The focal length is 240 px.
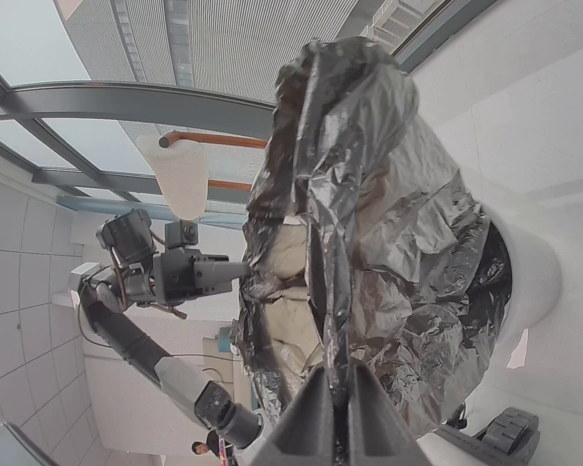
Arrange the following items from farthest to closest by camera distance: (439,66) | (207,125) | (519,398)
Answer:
(207,125) → (439,66) → (519,398)

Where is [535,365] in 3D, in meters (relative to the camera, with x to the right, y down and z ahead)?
(0.411, 0.237, 0.246)

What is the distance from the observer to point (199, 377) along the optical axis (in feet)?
1.448

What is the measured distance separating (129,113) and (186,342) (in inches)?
131.23

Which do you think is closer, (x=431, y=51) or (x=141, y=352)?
(x=141, y=352)

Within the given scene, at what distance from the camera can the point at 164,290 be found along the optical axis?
22.4 centimetres

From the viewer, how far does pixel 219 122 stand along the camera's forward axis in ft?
3.530

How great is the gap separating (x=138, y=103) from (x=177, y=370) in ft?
3.481

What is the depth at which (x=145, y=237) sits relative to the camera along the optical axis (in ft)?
0.919

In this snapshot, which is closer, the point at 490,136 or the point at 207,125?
the point at 490,136

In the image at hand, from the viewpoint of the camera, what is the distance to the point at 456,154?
48.2cm

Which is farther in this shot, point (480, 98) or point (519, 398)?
point (480, 98)

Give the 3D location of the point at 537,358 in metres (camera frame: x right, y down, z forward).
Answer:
(0.412, 0.222, 0.247)

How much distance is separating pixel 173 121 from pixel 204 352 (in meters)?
3.189

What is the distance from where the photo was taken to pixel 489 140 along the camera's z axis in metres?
0.386

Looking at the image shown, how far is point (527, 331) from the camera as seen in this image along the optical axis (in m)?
0.278

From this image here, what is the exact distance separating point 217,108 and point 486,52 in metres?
1.070

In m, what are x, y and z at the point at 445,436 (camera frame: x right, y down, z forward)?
(0.203, 0.295, 0.230)

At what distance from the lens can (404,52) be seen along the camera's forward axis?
62.0 cm

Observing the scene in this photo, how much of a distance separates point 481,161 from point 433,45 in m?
0.427

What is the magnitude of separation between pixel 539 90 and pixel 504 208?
252 mm

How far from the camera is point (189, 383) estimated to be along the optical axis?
16.75 inches

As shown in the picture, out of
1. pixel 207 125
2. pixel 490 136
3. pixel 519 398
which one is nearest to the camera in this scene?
pixel 519 398
